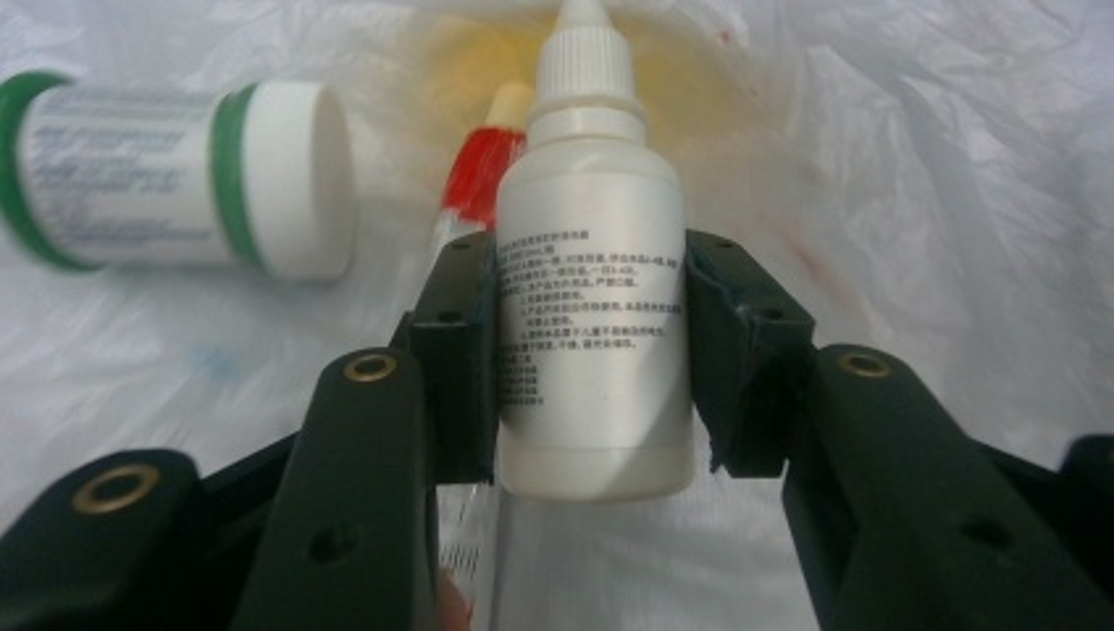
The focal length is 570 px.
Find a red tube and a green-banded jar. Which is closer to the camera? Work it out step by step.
Red tube: pixel (479, 172), depth ≈ 13.2 cm
Green-banded jar: pixel (177, 177), depth ≈ 10.3 cm
Comparison: 10.3 < 13.2
Closer to the camera: green-banded jar
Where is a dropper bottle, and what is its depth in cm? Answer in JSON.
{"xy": [597, 301], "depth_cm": 8.5}
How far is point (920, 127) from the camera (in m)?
0.182
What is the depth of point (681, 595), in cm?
11.7
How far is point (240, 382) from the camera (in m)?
0.121
